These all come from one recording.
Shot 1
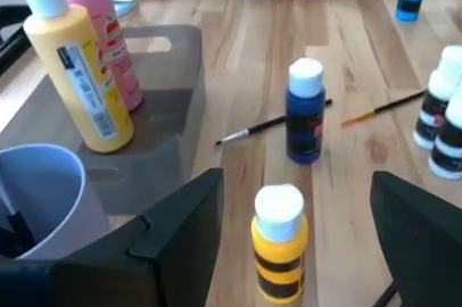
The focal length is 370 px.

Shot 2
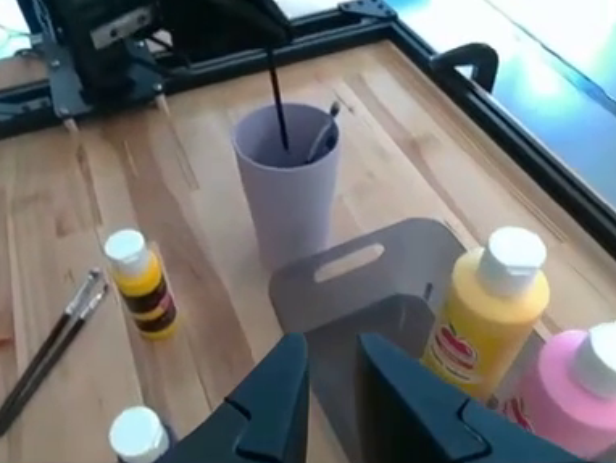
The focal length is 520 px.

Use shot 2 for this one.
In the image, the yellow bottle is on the right.
